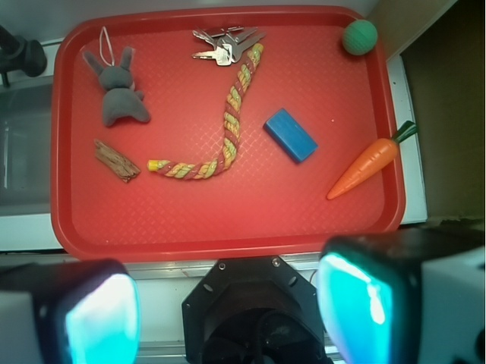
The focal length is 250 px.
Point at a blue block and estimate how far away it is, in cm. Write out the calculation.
Pixel: (290, 135)
Edges: (272, 116), (309, 155)
Span in pixels = sqrt((309 - 272)^2 + (155 - 116)^2) = 54 px
Physical span: about 6.7 cm
Distance = focal length * physical span / span in pixels = 250 * 6.7 / 54 = 31.0 cm
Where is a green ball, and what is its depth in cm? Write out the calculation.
Pixel: (359, 36)
Edges: (360, 20), (360, 54)
Span in pixels = 54 - 20 = 34 px
Physical span: about 4.4 cm
Distance = focal length * physical span / span in pixels = 250 * 4.4 / 34 = 32.4 cm
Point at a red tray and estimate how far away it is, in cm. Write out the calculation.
Pixel: (228, 228)
Edges: (51, 141), (394, 124)
Span in pixels = sqrt((394 - 51)^2 + (141 - 124)^2) = 343 px
Physical span: about 44.0 cm
Distance = focal length * physical span / span in pixels = 250 * 44.0 / 343 = 32.1 cm
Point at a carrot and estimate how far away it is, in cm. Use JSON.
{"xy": [365, 167], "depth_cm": 30.6}
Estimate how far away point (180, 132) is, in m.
0.324
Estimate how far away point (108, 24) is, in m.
0.321
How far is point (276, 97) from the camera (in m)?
0.329
